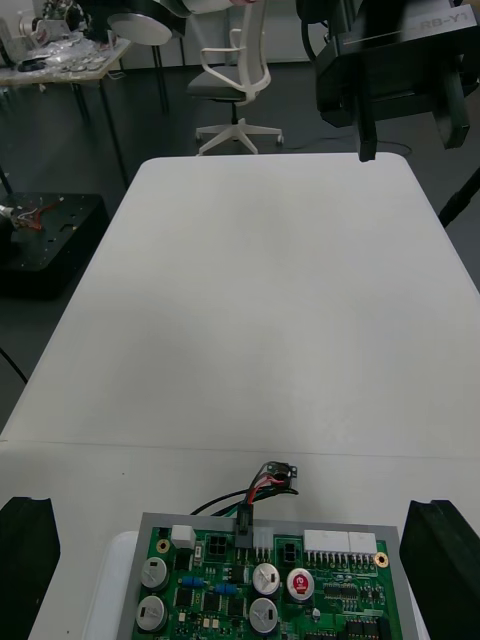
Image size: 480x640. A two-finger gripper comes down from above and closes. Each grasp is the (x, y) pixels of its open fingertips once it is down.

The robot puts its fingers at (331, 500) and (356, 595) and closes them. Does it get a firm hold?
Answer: Yes

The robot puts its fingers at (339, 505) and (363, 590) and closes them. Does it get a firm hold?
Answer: Yes

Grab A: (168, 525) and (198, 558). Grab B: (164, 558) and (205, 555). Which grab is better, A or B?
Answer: A

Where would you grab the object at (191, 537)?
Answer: [[161, 539], [209, 540]]

